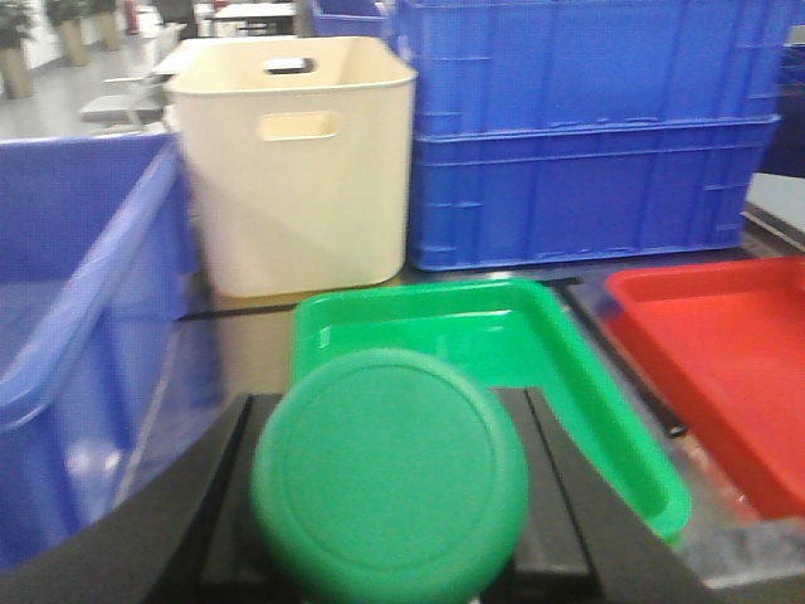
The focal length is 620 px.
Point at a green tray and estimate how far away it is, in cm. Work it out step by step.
Pixel: (503, 330)
Opposite edges: (321, 294), (650, 432)
Apparent span = sqrt((650 - 321)^2 + (432 - 294)^2) = 357 px
True span ≈ 32.8 cm
Depth = focal length * true span / apparent span = 620 * 32.8 / 357 = 57.0 cm
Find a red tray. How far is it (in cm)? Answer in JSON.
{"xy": [717, 346], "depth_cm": 58.5}
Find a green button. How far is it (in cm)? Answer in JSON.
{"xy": [391, 483], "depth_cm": 7.8}
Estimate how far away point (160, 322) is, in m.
0.578
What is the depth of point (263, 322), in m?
0.645
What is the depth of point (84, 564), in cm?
6.7
